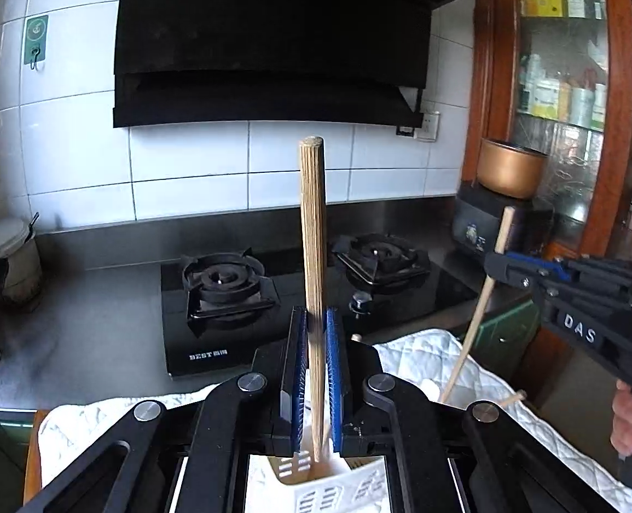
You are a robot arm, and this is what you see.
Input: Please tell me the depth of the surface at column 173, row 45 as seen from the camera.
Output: 23.8 inches
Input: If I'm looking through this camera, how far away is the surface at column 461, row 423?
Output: 2.7 inches
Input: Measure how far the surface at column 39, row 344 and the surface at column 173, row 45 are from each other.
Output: 28.3 inches
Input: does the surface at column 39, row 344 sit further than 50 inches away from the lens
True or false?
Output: false
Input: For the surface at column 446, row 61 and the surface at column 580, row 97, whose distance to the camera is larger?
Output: the surface at column 446, row 61
